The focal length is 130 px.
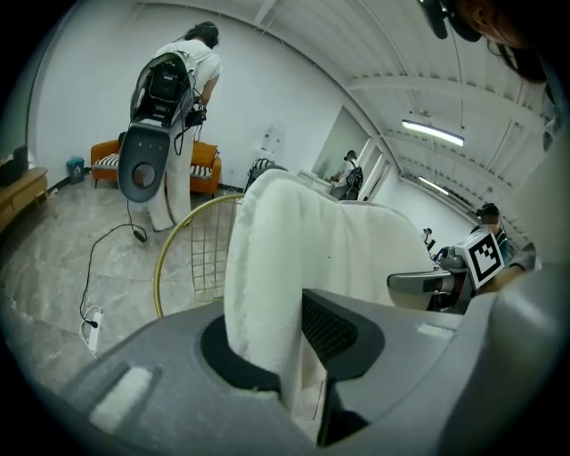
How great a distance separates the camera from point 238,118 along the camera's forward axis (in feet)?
5.48

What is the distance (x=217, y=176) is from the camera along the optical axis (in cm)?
149.8

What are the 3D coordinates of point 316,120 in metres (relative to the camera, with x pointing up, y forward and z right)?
(2.032, 2.181, 0.565)

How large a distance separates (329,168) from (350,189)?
103.6 centimetres

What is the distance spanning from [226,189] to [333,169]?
2.53 meters

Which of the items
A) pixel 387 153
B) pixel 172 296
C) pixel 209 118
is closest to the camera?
pixel 172 296

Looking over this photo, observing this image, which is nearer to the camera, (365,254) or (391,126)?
(365,254)

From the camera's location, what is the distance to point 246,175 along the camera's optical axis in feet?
7.48

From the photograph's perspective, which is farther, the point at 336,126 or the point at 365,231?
the point at 336,126

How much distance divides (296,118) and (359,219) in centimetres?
263.9

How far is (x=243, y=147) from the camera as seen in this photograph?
197.0 centimetres

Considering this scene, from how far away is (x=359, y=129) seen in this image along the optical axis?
2773 mm

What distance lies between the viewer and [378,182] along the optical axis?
4528 mm

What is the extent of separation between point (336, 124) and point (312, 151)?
0.89 metres

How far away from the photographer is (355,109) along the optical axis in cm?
236.0

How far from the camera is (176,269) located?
775mm

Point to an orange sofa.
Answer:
(105, 150)

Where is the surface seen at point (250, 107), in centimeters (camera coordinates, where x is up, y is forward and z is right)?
(182.3, 163.5, -56.1)
